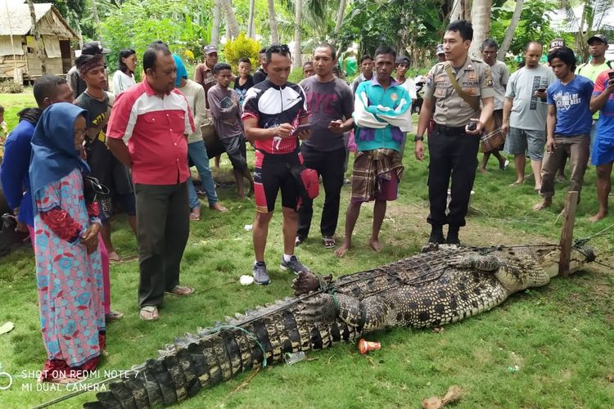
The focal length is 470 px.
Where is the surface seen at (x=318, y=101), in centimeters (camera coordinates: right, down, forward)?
(11, -103, 475)

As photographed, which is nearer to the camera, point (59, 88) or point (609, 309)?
point (59, 88)

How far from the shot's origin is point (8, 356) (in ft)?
10.1

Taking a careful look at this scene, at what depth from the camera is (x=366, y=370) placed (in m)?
2.94

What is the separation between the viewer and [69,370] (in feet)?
9.41

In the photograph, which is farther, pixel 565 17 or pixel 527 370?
pixel 565 17

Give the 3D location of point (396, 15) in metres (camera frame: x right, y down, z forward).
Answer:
(3.01, -6.35, 15.82)

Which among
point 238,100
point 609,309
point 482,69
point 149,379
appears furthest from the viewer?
point 238,100

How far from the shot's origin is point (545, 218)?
5.79m

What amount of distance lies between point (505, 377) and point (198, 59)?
2154cm

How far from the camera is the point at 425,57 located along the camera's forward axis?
18.1m

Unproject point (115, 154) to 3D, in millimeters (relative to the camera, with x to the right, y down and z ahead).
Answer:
(-1367, -359, 3361)

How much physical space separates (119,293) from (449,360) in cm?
269

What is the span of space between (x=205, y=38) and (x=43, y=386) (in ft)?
70.0

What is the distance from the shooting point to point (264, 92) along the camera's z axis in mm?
3836

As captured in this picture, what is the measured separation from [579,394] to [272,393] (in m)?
1.76

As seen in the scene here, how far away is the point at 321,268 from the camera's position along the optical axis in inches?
177

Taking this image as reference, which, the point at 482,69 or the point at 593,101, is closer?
the point at 482,69

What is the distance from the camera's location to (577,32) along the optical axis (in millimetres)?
17734

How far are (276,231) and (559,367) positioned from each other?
3.28 m

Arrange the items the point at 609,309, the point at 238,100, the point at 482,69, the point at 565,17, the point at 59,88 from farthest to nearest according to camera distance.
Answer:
the point at 565,17
the point at 238,100
the point at 482,69
the point at 609,309
the point at 59,88

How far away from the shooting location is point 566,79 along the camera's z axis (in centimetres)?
542

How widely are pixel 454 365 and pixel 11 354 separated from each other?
2.88m
